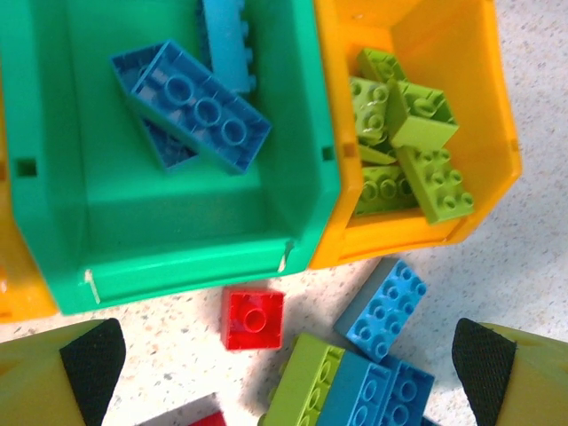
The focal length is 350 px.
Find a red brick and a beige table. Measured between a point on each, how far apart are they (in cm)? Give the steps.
Red brick: at (253, 318), depth ≈ 19.4 cm
Beige table: at (532, 267), depth ≈ 30.4 cm
Gap across the image ≈ 23.9 cm
Depth gap = 30.4 − 19.4 = 11.0 cm
Total distance = √(gap across the image² + depth gap²) = √(23.9² + 11.0²) = 26.3 cm
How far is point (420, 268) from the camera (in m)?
0.26
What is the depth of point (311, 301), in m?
0.23
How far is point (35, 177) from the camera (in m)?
0.11
